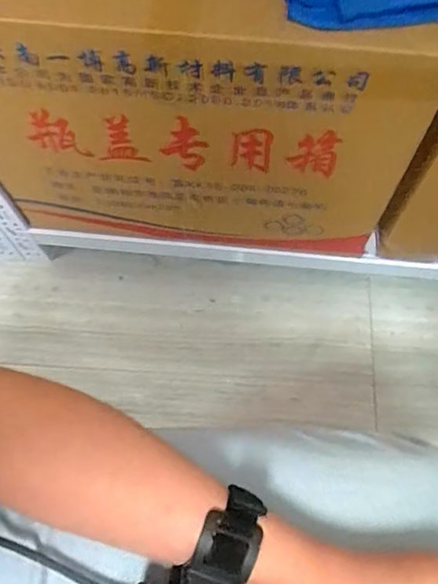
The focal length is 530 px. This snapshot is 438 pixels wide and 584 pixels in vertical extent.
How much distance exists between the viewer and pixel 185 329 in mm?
1013

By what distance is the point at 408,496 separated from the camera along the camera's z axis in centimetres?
37.3

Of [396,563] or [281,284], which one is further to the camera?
[281,284]

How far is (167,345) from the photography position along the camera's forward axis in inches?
39.48

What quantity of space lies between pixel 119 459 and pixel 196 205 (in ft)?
1.711

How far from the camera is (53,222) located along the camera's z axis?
91.1 cm

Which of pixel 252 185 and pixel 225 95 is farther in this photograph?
pixel 252 185

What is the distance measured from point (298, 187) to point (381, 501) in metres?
0.446

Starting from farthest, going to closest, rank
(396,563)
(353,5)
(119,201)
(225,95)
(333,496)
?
(119,201) → (225,95) → (353,5) → (333,496) → (396,563)

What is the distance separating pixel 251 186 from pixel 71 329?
499mm

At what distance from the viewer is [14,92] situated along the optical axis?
0.602 m

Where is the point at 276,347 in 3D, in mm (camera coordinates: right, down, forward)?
(109, 103, 1000)

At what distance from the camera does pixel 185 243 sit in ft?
3.019

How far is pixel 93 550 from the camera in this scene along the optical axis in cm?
35.2

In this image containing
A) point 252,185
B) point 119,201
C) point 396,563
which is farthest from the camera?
point 119,201

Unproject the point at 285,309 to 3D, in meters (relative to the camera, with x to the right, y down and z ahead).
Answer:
(0.131, 0.033, 1.027)

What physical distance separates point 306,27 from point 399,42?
89 mm

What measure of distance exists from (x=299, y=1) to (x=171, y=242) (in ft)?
1.674

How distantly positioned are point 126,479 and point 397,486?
192mm

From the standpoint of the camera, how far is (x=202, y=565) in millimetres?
314

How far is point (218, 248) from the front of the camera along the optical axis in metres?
0.925

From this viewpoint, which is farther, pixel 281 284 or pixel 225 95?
pixel 281 284

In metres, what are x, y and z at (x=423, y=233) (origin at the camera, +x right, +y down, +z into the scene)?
(0.327, -0.095, 0.824)
